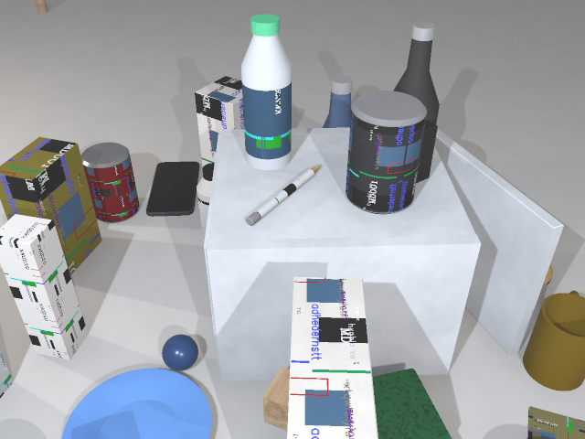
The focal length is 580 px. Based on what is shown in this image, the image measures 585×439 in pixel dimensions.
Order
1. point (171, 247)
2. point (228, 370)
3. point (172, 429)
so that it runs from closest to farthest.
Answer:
point (172, 429) → point (228, 370) → point (171, 247)

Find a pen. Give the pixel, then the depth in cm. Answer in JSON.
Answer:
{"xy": [281, 196], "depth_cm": 62.6}

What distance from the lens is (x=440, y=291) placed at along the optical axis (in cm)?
61.3

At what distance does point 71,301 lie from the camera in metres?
0.70

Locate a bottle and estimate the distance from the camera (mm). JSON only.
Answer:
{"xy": [267, 97], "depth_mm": 628}

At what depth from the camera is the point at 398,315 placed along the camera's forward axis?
632 mm

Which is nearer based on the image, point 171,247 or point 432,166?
point 432,166

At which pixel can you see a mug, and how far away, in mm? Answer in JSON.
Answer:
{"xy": [557, 347], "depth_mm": 645}

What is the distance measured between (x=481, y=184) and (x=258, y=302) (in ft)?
0.98

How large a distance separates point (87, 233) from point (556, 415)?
66.0 cm

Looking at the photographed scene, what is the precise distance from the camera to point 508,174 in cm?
105.2

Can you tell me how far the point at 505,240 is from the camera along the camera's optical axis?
2.203 ft

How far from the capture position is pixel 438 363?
684 millimetres

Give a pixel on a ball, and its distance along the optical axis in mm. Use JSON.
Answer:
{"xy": [180, 352], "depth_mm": 674}

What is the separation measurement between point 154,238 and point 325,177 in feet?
1.15

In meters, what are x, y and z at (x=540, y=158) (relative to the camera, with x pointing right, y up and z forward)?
(0.467, 0.114, 1.095)

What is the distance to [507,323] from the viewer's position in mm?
705

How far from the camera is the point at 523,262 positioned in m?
0.65

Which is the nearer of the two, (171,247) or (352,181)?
(352,181)

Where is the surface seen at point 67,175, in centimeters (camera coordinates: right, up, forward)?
(-30.3, 6.0, 78.3)

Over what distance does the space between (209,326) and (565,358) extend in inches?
16.73
